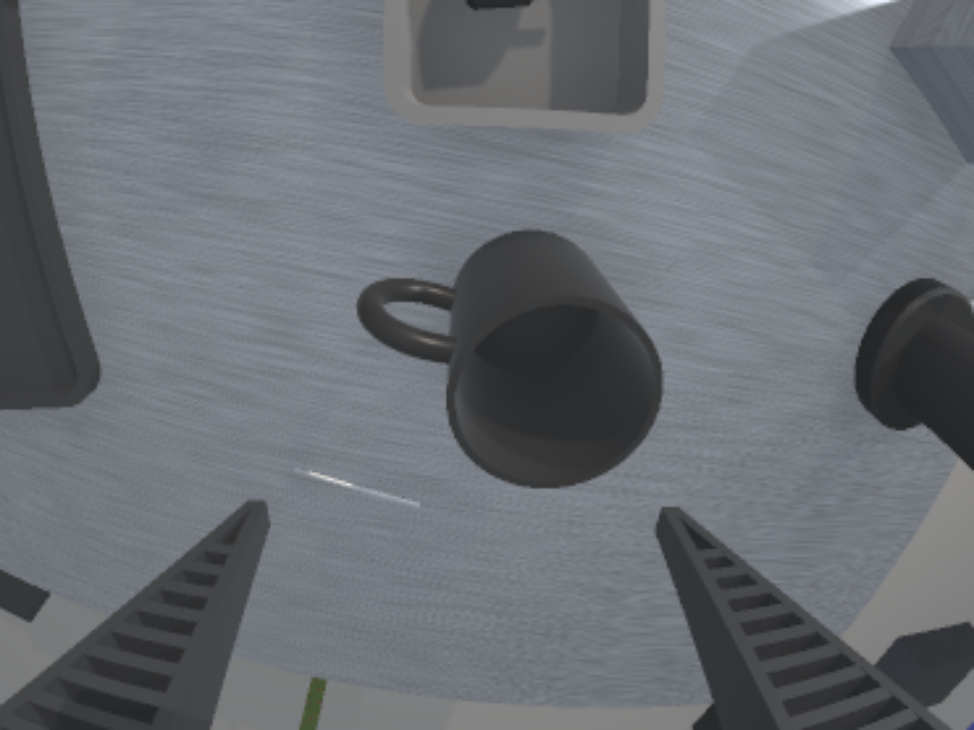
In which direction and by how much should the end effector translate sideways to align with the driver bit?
left 5.0 cm
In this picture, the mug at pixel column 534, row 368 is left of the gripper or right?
right
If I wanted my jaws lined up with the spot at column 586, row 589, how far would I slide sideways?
right 8.8 cm
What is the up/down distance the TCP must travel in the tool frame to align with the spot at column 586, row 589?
down 18.7 cm
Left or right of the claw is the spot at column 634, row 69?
right
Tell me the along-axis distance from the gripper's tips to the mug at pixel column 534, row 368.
13.9 cm
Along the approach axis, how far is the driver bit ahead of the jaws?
14.3 cm
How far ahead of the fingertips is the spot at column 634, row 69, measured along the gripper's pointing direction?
11.8 cm
